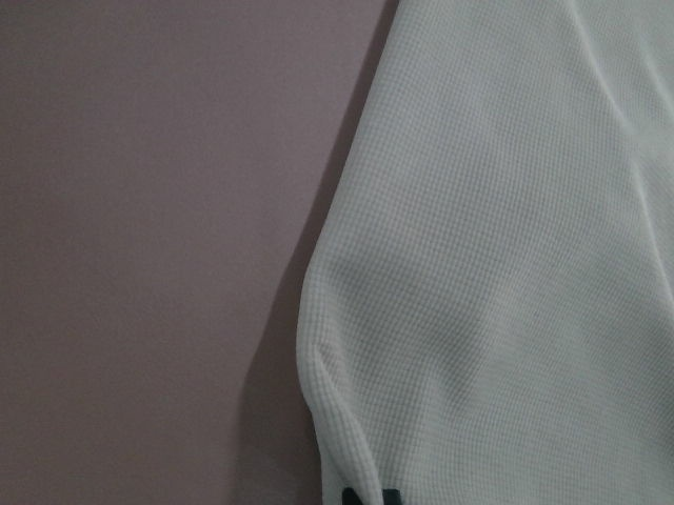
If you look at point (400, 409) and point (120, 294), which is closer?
point (120, 294)

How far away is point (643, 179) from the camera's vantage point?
247mm

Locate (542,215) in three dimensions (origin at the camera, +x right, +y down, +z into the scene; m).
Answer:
(0.089, -0.017, 0.213)

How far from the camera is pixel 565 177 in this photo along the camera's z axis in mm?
223

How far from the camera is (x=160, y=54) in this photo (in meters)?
0.163

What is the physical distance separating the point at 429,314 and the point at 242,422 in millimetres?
77

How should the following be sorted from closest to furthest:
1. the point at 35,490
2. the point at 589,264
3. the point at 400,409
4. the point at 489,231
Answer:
the point at 35,490
the point at 400,409
the point at 489,231
the point at 589,264

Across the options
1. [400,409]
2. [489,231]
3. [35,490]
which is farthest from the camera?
[489,231]

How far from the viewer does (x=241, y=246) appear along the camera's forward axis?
169mm

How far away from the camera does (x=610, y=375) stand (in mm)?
228

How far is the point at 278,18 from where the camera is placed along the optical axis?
180 millimetres

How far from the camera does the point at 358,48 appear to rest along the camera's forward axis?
19.2cm

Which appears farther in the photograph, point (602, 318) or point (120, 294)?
point (602, 318)

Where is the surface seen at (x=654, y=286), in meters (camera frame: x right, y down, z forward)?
(0.155, 0.015, 0.239)

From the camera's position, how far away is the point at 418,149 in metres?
0.193

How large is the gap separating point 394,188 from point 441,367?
0.231 feet

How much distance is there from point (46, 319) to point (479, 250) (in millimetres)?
153

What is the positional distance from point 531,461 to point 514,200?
11.0 cm

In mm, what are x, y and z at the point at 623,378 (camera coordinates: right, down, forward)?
(135, 58, 230)

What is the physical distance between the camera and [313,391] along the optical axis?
0.525 feet

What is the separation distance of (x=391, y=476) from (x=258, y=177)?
11.4 centimetres

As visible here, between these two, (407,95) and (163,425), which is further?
(407,95)

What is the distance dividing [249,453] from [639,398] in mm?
187
